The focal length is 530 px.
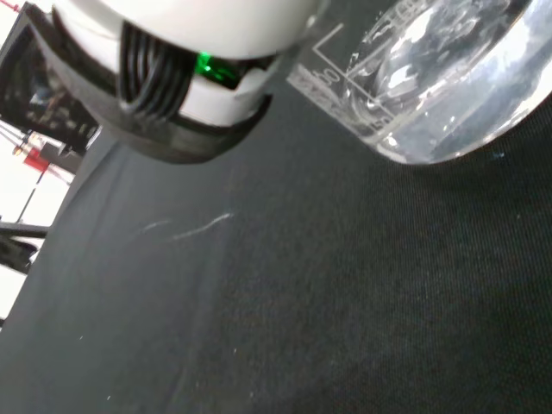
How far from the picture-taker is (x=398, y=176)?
147 millimetres

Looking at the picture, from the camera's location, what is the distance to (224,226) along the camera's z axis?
0.751ft

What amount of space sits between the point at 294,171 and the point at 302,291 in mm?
58

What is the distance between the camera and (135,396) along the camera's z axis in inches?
8.52

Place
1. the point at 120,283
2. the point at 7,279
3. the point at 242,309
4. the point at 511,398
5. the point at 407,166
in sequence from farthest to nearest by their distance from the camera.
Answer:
the point at 7,279 → the point at 120,283 → the point at 242,309 → the point at 407,166 → the point at 511,398

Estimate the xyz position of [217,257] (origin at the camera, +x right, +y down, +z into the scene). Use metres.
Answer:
(-0.025, 0.021, 0.219)

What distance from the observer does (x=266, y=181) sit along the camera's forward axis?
0.216 metres

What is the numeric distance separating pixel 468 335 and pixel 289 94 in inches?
6.36

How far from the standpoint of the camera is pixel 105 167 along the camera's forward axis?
0.565 m

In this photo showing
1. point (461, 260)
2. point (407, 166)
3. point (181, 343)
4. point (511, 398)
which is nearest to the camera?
point (511, 398)

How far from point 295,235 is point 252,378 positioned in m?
0.048

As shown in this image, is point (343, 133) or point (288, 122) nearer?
point (343, 133)

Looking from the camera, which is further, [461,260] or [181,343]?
[181,343]

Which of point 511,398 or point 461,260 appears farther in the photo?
point 461,260

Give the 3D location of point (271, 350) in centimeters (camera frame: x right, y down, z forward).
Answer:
(-0.2, 4.2, 15.5)

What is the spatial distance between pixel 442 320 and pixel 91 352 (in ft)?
0.767

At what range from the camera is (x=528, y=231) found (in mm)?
105

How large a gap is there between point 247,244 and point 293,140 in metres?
0.047

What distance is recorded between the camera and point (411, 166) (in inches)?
5.66

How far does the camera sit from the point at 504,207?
0.112 meters

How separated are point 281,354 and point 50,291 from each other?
386mm

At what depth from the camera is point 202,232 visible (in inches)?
9.71

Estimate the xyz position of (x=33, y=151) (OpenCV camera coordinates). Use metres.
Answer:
(-2.382, -0.551, 5.170)
